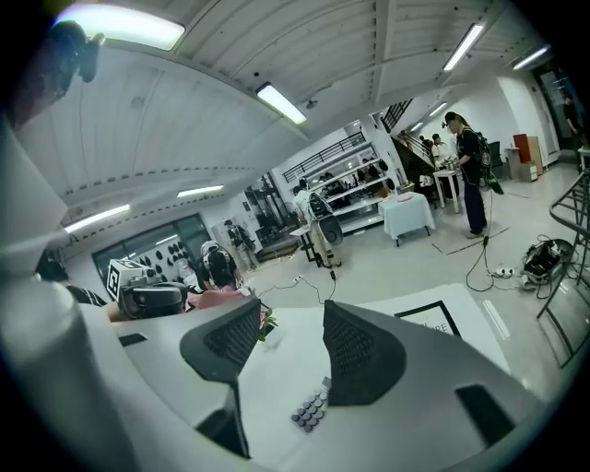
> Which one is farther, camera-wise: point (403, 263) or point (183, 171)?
Point (183, 171).
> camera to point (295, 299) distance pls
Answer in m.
2.01 m.
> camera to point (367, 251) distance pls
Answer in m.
2.29 m.
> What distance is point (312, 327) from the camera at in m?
0.45 m.
